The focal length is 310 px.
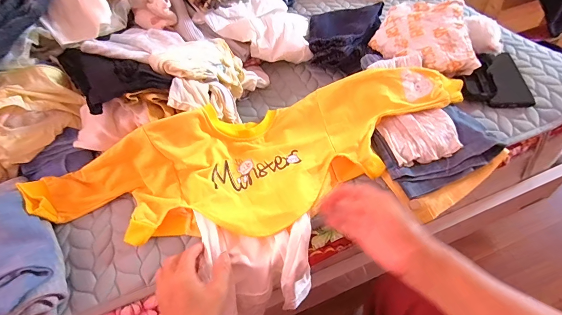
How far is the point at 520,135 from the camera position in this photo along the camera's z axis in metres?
0.54

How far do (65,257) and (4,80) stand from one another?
11.20 inches

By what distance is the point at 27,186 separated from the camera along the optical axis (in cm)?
45.8

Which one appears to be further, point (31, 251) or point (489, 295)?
point (31, 251)

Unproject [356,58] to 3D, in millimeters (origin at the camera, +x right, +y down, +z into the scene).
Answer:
(160, -209, 645)

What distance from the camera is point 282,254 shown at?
1.360ft

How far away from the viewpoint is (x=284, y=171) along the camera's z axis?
49.6 centimetres

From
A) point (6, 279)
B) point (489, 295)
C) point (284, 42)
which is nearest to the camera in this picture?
point (489, 295)

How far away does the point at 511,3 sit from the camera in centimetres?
116.4

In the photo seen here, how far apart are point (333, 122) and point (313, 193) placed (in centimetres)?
15.5

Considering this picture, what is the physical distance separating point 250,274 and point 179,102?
279 mm

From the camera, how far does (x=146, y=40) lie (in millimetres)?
579

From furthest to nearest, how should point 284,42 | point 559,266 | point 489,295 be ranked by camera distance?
1. point 559,266
2. point 284,42
3. point 489,295

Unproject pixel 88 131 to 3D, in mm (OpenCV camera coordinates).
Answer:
(-307, -41, 487)

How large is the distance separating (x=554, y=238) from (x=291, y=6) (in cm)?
117.4

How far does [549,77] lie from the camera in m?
0.60

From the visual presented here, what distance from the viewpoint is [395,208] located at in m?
0.38

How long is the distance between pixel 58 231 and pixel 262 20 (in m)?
0.56

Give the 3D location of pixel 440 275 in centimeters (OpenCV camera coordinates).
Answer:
(17.3, 12.8, 33.1)

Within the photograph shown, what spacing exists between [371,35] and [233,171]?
428mm

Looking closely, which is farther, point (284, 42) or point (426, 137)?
point (284, 42)

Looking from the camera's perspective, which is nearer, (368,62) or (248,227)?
(248,227)

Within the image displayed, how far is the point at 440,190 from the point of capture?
48.9cm
